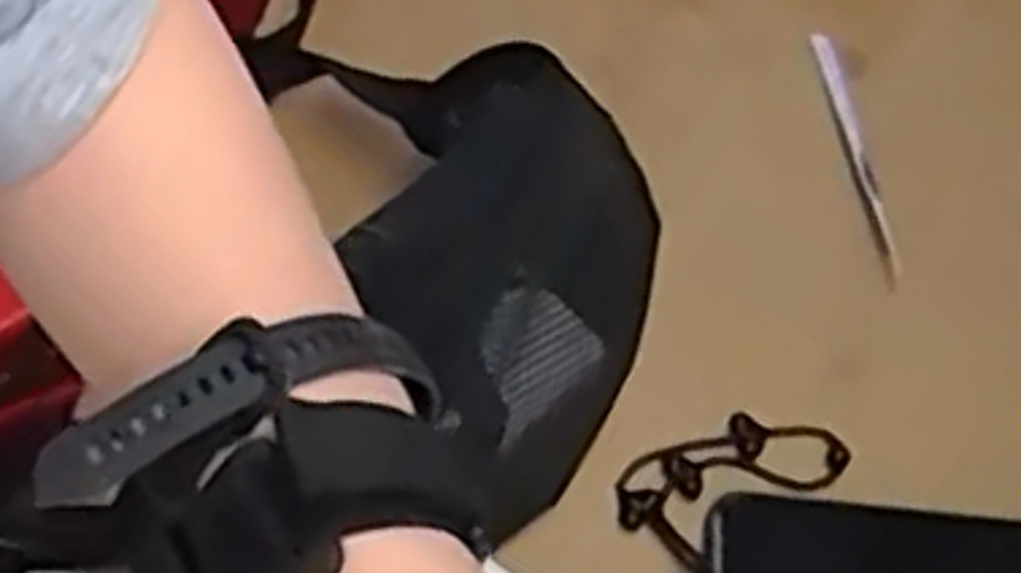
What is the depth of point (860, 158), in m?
0.701
